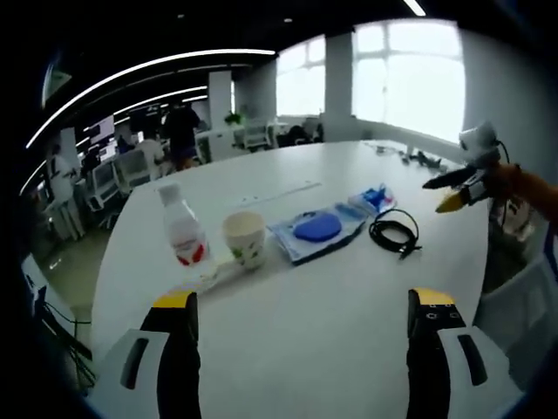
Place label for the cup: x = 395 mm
<question>Estimate the true distance between the white table near <304, 349> and point <209, 90>. Tell me briefly.</question>
<answer>Estimated: 6.03 m.</answer>
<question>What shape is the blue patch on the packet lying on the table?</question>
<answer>A rounded oval</answer>
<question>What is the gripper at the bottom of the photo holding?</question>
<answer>The gripper isn't holding anything.</answer>
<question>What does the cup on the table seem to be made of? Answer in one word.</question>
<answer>Paper</answer>
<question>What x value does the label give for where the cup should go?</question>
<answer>The label gives an x value of 395 mm.</answer>
<question>Please estimate how far point <234, 127> lies from point <421, 214>. Tell me briefly.</question>
<answer>3.33 m</answer>
<question>Determine whether the white table near <304, 349> is located at a distance greater than 0.3 m from the camera. Answer yes or no.</question>
<answer>No.</answer>
